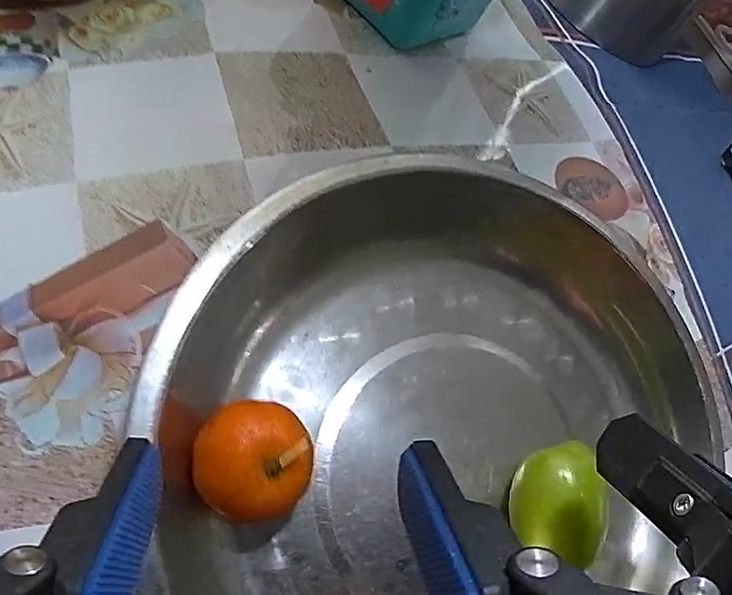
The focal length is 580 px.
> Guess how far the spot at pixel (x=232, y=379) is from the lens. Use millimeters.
181 millimeters
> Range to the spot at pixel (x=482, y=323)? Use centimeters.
23 centimeters
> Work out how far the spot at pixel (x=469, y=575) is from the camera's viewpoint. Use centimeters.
8 centimeters
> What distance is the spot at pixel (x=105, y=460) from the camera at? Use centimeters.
17 centimeters
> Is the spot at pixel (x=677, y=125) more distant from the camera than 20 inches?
no
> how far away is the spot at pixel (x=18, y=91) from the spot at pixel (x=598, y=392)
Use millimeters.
285 millimeters
